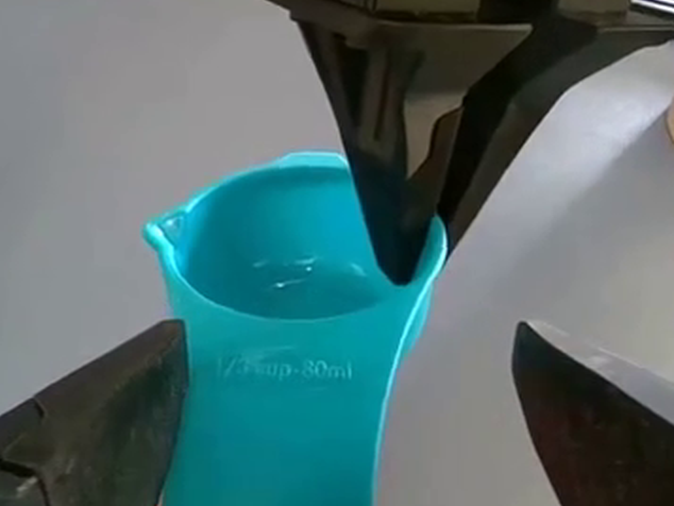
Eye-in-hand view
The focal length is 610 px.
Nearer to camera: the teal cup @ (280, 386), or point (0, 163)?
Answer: the teal cup @ (280, 386)
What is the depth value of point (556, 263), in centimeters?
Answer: 32.8 cm
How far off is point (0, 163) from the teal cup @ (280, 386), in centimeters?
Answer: 26.7 cm
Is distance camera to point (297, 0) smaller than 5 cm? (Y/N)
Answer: N
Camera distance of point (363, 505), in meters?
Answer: 0.108 m
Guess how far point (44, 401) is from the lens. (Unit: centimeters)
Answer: 7.3 cm
